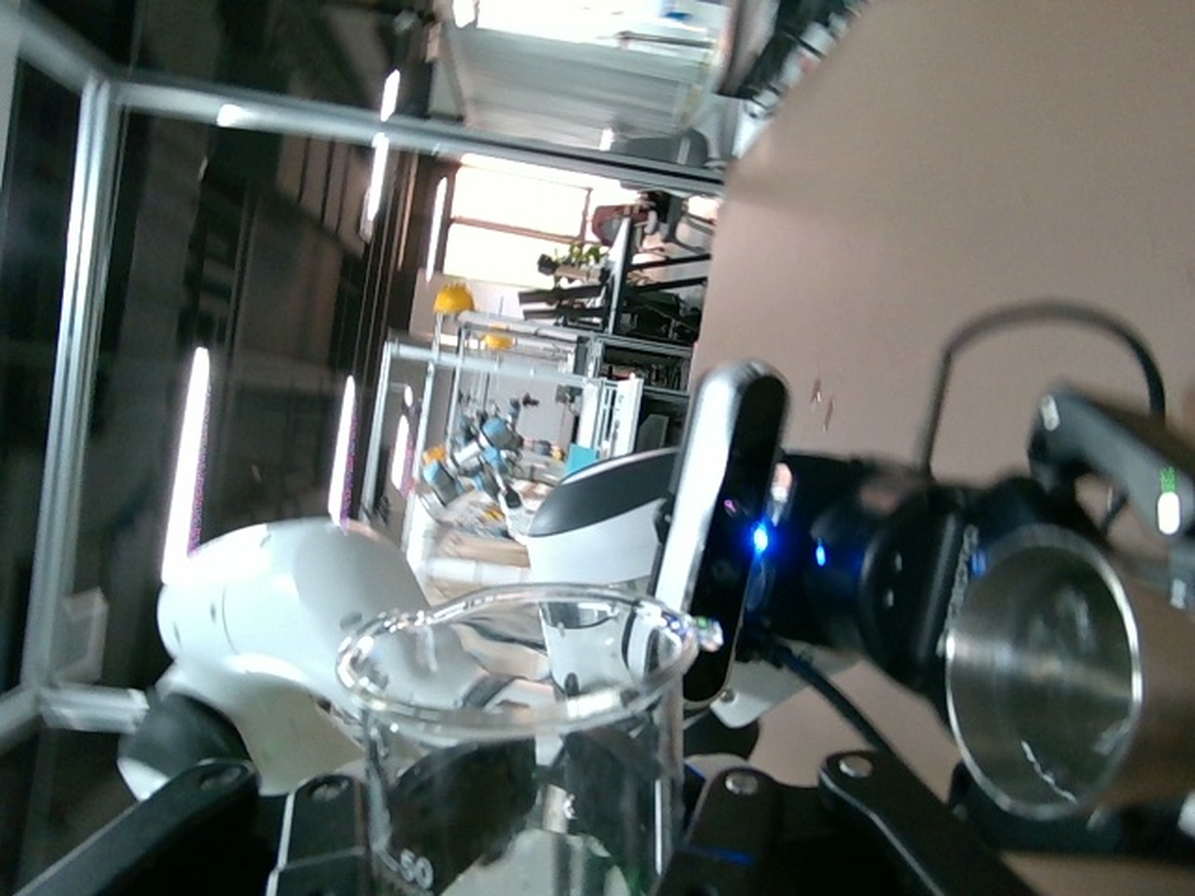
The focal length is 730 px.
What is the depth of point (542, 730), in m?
0.098
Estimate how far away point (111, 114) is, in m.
1.282
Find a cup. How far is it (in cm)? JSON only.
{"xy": [520, 708], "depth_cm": 9.8}
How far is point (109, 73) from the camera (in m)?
1.262
